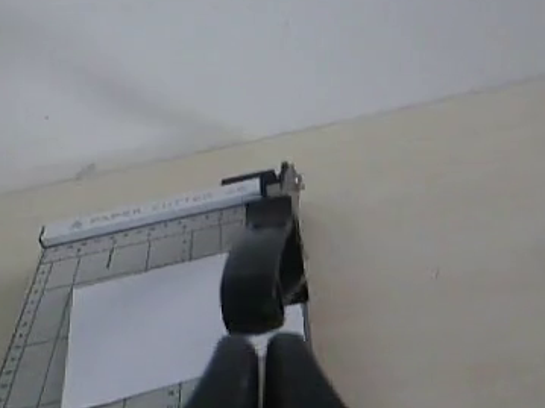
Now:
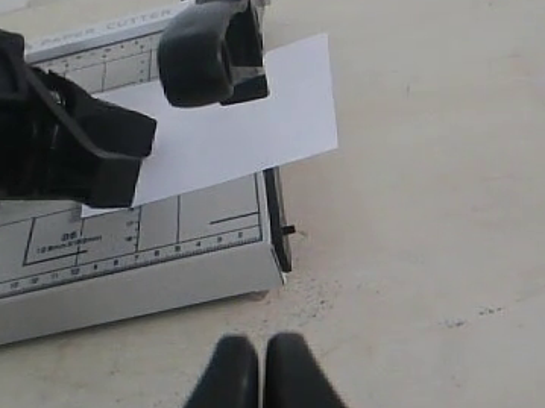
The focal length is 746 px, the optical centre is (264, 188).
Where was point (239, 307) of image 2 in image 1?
out of view
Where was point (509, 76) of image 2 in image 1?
[532, 269]
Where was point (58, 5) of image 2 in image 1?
[106, 178]
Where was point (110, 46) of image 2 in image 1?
[154, 225]
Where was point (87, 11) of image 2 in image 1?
[133, 185]
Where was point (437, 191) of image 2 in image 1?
[467, 384]
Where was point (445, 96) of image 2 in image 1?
[472, 285]
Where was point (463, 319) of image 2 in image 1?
out of view
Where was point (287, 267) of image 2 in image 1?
out of view
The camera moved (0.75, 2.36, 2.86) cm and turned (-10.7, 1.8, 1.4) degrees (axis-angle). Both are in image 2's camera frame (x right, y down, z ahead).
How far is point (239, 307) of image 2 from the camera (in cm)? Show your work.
Same point in image 1: out of view, so can't triangulate
Estimated depth ~ 35.8 cm
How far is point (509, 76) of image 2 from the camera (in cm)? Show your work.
Same point in image 1: (532, 269)
Lens distortion: small
With the camera's turn undone = (532, 269) rotated by (10.7, -1.8, -1.4) degrees = (505, 123)
Parallax in y = 123 - 76 = 47 px
Pixels from centre = 123 - 188 = -65 px
Depth = (focal length * move down - pixels from centre * move ahead) / parallax = (746 * 2.36 - (-65) * 2.86) / 47 = (1760.56 - (-185.9)) / 47 = 1946.46 / 47 = 41.4 cm
